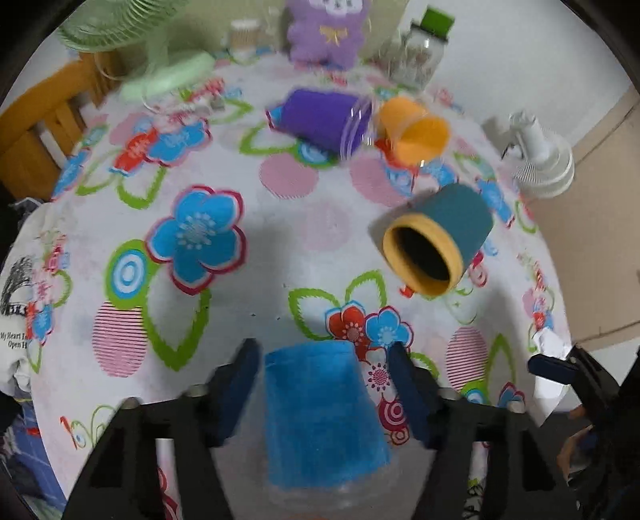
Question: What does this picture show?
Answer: A dark gripper reaches over a table with a floral cloth, where several colourful cups lie along with a green fan and a purple plush toy.

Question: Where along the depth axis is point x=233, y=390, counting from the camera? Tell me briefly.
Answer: The depth is 8.3 cm.

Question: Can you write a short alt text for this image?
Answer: Robot gripper around a blue cup on a flower-patterned tablecloth.

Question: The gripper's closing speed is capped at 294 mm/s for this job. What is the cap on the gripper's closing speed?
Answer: 294 mm/s

